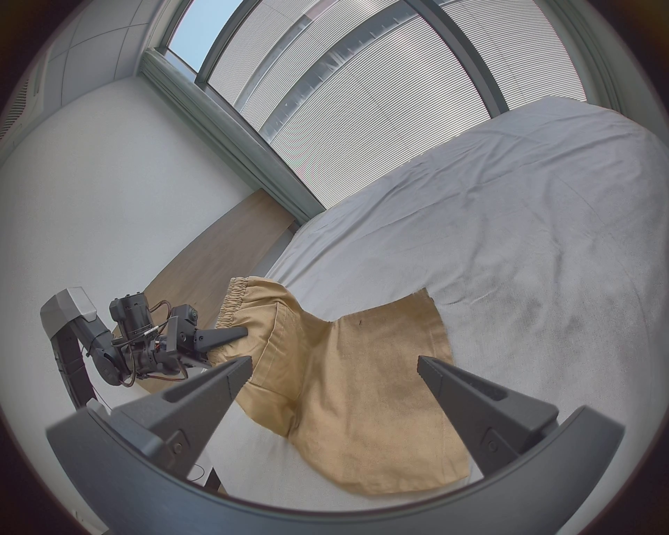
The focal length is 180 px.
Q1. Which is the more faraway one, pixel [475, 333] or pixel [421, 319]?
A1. Pixel [421, 319]

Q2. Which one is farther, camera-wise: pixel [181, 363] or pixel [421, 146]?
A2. Pixel [421, 146]

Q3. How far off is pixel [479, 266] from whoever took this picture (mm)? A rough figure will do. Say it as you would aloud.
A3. Two hundred twenty-eight millimetres

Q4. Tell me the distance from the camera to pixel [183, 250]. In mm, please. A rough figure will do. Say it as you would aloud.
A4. Eight hundred forty-one millimetres

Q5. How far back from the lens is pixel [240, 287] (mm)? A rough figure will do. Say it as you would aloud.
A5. Two hundred forty-seven millimetres

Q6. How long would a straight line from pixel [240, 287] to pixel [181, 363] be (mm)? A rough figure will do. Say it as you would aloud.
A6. One hundred thirty-eight millimetres

